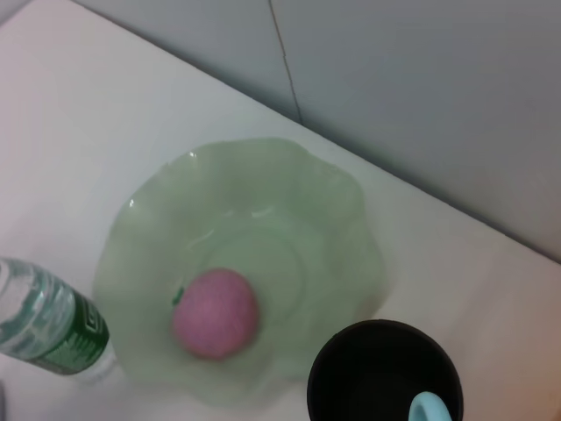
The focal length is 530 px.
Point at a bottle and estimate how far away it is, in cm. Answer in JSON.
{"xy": [53, 329], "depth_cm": 35.4}
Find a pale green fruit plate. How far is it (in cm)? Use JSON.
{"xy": [258, 208], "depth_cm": 46.7}
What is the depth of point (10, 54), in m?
0.651
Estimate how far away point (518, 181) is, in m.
0.382
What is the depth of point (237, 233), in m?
0.466
